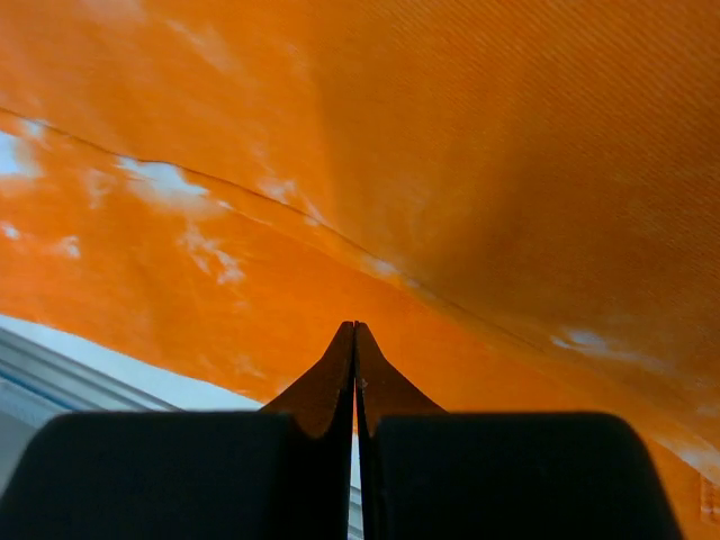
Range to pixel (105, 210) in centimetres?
about 22.5 cm
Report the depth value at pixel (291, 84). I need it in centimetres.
about 15.1 cm
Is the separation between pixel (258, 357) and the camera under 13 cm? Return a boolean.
false
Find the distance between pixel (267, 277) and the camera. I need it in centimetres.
about 20.6 cm
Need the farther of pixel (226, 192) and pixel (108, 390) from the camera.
pixel (108, 390)
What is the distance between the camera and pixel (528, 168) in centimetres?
about 13.8 cm
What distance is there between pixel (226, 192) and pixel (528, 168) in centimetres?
about 12.0 cm
